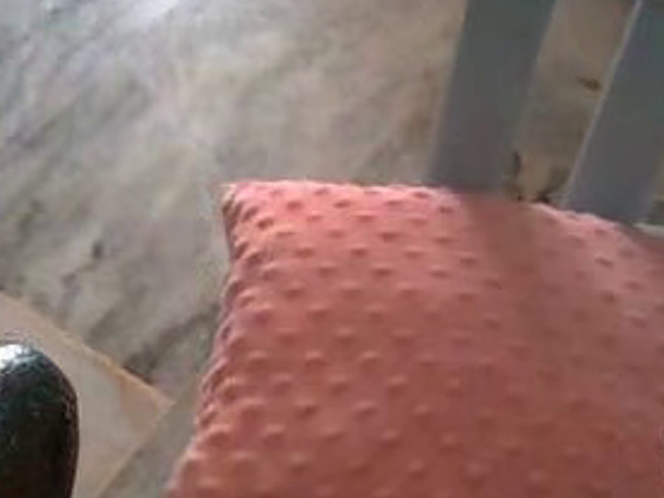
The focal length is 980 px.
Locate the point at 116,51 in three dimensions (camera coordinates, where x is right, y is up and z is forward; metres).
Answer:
(-0.241, 0.217, 1.100)

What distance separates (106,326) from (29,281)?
91mm

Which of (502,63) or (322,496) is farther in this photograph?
(502,63)

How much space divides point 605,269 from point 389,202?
0.12m

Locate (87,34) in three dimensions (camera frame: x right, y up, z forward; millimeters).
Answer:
(-276, 239, 1113)

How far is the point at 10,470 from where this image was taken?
80 millimetres

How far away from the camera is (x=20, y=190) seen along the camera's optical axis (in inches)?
38.53

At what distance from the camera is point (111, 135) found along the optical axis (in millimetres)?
1030

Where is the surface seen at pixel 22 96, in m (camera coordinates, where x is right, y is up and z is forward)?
(-0.332, 0.160, 1.050)

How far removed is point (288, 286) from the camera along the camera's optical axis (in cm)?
50.9

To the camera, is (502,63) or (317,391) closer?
(317,391)

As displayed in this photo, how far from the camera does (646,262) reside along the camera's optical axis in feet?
1.74

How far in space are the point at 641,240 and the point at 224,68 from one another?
65.2 centimetres

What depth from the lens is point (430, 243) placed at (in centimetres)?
52.5

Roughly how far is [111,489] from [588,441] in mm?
486

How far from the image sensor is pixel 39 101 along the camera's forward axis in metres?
1.05

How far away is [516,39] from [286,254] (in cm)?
17.2

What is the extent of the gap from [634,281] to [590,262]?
0.080 feet

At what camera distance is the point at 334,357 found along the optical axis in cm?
48.1

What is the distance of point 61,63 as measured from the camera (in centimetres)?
108.3
